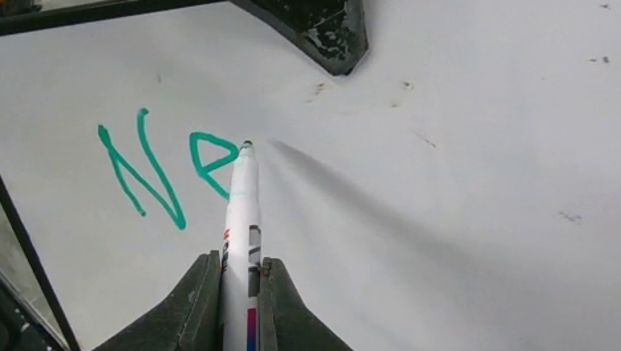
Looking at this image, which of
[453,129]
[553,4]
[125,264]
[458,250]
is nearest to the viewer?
[553,4]

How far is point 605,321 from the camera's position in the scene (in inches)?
8.39

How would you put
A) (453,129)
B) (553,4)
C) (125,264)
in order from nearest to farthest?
(553,4), (453,129), (125,264)

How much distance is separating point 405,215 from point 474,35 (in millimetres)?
66

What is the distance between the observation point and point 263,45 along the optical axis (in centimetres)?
18.4

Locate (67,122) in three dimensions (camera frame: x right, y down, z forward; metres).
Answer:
(-0.091, -0.020, 0.208)

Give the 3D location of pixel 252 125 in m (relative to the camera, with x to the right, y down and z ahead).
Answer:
(-0.020, -0.017, 0.198)

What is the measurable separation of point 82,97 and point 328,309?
12.4 centimetres

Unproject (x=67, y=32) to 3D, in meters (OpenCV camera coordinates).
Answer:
(-0.083, -0.049, 0.191)

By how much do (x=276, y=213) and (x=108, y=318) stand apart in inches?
4.08

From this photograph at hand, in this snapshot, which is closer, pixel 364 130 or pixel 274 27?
pixel 274 27

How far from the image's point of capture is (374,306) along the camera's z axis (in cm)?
22.6

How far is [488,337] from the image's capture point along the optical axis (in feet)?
0.730

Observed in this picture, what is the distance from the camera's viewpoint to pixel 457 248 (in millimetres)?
210

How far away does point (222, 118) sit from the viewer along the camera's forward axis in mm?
198

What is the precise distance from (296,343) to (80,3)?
0.413 meters

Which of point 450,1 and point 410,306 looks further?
point 410,306

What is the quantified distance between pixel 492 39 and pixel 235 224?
0.306ft

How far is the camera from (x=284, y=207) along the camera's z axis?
212 mm

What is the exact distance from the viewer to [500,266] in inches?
8.29

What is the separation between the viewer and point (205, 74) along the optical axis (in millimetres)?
191

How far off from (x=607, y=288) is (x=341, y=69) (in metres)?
0.122

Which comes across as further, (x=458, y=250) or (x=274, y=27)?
(x=458, y=250)
